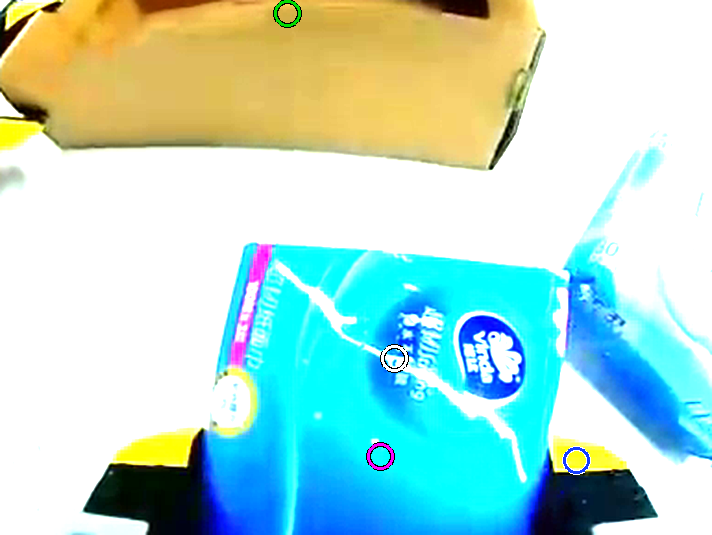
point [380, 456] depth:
71 millimeters
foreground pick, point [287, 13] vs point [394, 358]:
point [394, 358]
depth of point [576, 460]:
77 millimeters
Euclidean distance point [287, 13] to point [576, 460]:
161 millimeters
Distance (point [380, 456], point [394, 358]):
20 millimeters
